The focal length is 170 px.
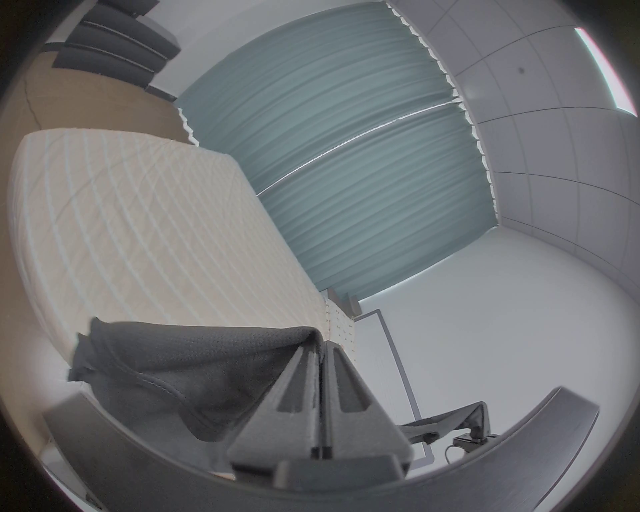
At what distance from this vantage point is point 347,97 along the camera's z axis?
128.1cm

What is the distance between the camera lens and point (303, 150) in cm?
149.9

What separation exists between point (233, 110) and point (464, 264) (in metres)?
2.999

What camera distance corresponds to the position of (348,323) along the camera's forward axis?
1.646m

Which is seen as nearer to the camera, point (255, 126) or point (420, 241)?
point (255, 126)

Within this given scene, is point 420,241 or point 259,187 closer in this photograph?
point 259,187

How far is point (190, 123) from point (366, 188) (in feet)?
6.830

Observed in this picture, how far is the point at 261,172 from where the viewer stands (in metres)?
1.577

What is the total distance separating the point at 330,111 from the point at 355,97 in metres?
0.284

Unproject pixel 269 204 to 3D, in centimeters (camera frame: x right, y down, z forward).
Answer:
(-51.3, -53.2, 170.4)

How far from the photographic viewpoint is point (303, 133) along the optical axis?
143.4 cm

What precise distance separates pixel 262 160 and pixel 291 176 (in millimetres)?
341

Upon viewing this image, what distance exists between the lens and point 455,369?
0.861 m

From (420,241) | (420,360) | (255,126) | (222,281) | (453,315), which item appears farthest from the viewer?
(420,241)

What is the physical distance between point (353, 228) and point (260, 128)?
1.391 metres

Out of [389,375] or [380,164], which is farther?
[380,164]

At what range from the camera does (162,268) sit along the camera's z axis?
39.9 cm

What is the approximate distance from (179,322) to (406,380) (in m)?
1.383

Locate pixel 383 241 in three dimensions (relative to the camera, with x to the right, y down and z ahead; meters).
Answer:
(0.707, -0.162, 1.828)

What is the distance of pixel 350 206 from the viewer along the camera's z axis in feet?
5.566

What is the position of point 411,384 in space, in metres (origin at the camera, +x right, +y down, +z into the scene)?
(0.653, 0.909, 0.960)

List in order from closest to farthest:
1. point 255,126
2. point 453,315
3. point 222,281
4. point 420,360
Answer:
point 222,281 < point 420,360 < point 453,315 < point 255,126

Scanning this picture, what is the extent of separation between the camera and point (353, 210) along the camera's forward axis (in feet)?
5.616
